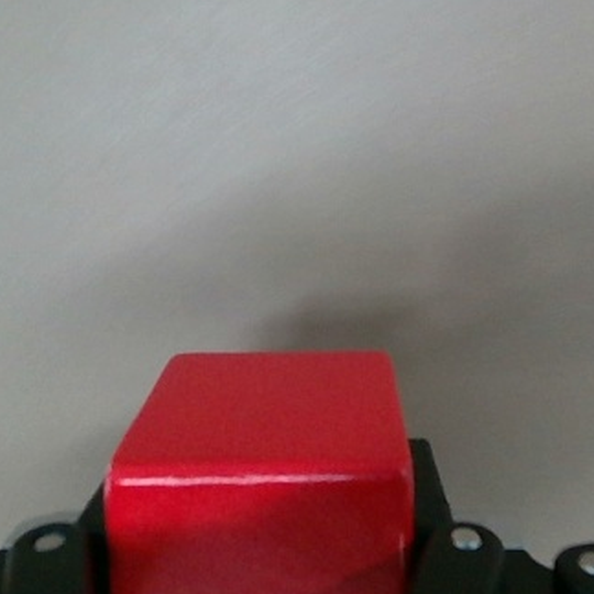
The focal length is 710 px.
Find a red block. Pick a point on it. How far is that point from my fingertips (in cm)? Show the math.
Where the fingertips would meet: at (276, 476), depth ~ 16.4 cm
Red block: at (261, 484), depth ~ 11.4 cm
Forward = object depth - fingertip depth = 11.4 - 16.4 = -5.0 cm
Right of the fingertips ~ 0.1 cm
Down from the fingertips ~ -1.8 cm
Total distance = sqrt(forward**2 + right**2 + down**2) = sqrt((-5.0)**2 + 0.1**2 + (-1.8)**2) = 5.3 cm
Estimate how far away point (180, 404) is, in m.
0.136
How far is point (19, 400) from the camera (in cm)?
22.9
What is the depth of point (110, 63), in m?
0.219
